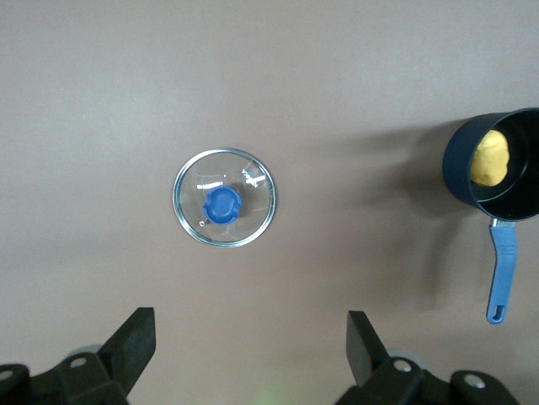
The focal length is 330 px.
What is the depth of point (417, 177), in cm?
56.6
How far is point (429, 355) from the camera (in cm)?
65.7
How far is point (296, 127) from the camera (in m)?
0.537
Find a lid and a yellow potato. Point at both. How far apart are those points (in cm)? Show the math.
Lid: at (223, 198), depth ≈ 50.7 cm
Yellow potato: at (491, 158), depth ≈ 48.9 cm
Gap across the image ≈ 41.1 cm
Depth gap = 50.7 − 48.9 = 1.8 cm
Distance = √(gap across the image² + depth gap²) = √(41.1² + 1.8²) = 41.1 cm
